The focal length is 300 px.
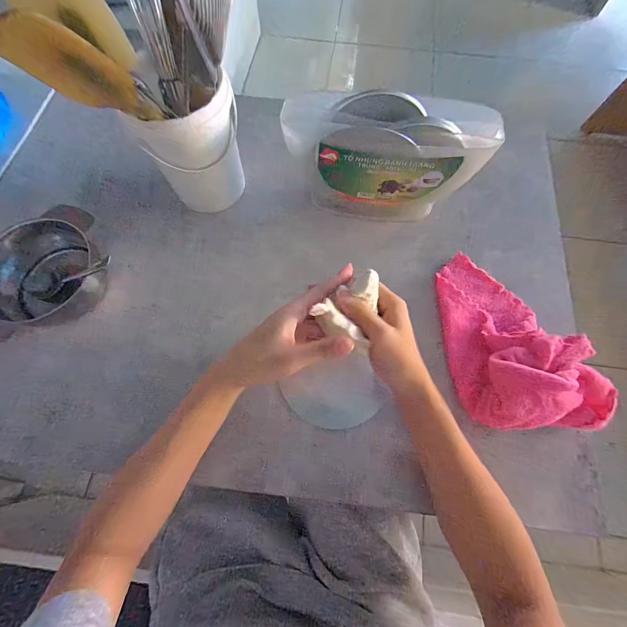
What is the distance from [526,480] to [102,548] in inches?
15.76

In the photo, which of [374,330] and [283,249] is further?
[283,249]

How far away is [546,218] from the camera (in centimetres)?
41.3

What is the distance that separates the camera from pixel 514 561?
25.2 centimetres

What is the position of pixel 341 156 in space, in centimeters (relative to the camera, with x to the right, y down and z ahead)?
(3.0, -16.8, 32.4)

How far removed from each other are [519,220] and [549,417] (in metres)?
0.26

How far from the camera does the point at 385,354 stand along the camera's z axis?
10.63 inches

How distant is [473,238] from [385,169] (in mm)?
170

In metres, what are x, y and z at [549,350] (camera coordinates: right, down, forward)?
(0.244, 0.038, 0.313)

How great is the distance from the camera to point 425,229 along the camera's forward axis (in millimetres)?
414

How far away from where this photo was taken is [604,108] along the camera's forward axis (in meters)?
0.92

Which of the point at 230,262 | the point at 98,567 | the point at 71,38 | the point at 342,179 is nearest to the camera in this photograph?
the point at 71,38

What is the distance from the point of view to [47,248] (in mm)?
386

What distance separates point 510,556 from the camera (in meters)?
0.25

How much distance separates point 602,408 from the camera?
316 mm

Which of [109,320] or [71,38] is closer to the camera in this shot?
[71,38]

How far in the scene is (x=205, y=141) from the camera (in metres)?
0.32

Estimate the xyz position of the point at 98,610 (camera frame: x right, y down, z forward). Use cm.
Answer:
(-15.2, 21.0, 21.4)

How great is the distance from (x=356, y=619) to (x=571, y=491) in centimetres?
26.0

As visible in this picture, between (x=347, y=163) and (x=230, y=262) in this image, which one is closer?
(x=347, y=163)

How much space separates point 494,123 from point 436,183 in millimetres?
76

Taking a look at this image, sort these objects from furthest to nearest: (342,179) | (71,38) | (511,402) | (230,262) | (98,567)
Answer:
1. (230,262)
2. (342,179)
3. (511,402)
4. (98,567)
5. (71,38)

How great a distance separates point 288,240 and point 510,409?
32.3cm
